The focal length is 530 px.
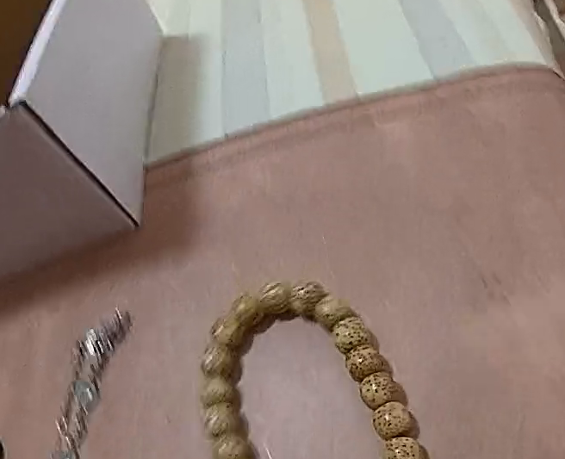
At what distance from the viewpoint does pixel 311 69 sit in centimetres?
20.3

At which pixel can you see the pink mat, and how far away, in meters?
(492, 270), 0.139 meters

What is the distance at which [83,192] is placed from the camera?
16.6 centimetres

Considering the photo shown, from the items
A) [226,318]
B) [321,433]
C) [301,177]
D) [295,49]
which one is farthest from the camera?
[295,49]

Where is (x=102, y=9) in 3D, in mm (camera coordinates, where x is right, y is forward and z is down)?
(-72, 184, -87)

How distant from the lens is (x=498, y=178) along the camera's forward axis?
15.4cm

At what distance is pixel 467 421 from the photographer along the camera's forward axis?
120 millimetres

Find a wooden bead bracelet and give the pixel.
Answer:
[267,409]

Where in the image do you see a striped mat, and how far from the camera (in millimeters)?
(353, 12), 218 millimeters

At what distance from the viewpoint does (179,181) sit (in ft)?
0.63

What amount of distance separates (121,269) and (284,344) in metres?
0.07

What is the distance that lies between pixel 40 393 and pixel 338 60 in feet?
0.53

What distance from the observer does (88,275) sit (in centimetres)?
18.4

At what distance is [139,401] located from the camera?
0.15 metres

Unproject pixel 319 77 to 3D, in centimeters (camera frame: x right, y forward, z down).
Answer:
(1.2, 19.9, -5.9)

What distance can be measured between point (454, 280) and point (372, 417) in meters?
0.04

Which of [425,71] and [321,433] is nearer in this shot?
[321,433]

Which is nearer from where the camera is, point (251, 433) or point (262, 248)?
point (251, 433)

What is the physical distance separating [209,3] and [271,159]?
125mm

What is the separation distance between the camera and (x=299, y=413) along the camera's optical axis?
5.28 inches
